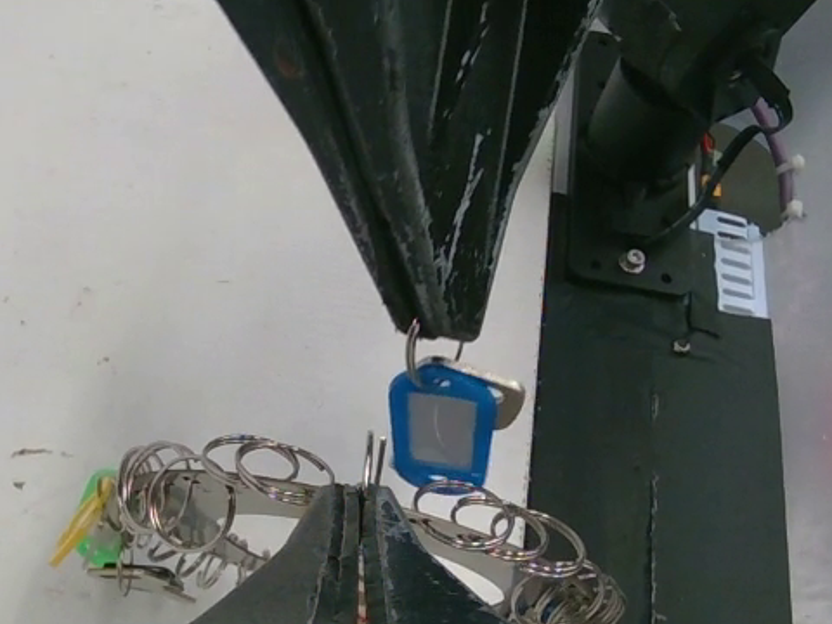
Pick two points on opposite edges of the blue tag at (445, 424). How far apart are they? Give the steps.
Actual size ≈ 2.1 cm
Opposite edges: (393, 426), (495, 423)
Size in the image = √((495 − 393)² + (426 − 423)²) = 102 px
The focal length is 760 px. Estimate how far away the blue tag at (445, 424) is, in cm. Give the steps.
Depth = focal length × actual size ÷ size in the image = 760 × 2.1 ÷ 102 = 15.6 cm
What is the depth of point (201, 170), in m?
0.41
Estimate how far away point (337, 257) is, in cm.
39.9
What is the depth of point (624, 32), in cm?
35.9
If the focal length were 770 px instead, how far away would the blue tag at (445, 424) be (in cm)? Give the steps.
Depth = focal length × actual size ÷ size in the image = 770 × 2.1 ÷ 102 = 15.9 cm
